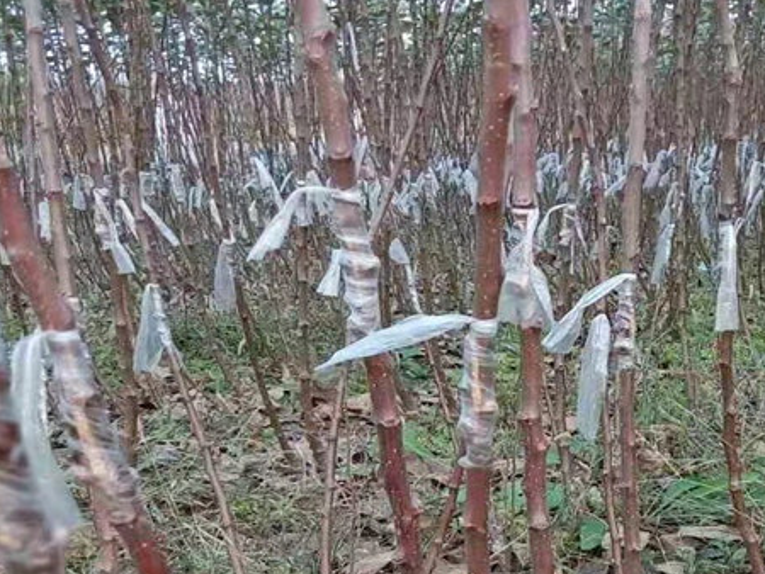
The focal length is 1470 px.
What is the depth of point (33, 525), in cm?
57.7
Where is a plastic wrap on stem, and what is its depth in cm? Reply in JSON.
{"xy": [90, 428], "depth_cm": 72.4}
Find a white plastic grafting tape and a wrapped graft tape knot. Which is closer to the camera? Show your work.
White plastic grafting tape: pixel (39, 433), depth ≈ 71.4 cm
Wrapped graft tape knot: pixel (478, 394), depth ≈ 81.7 cm
Comparison: 71.4 < 81.7
Closer to the camera: white plastic grafting tape
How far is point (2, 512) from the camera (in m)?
0.57
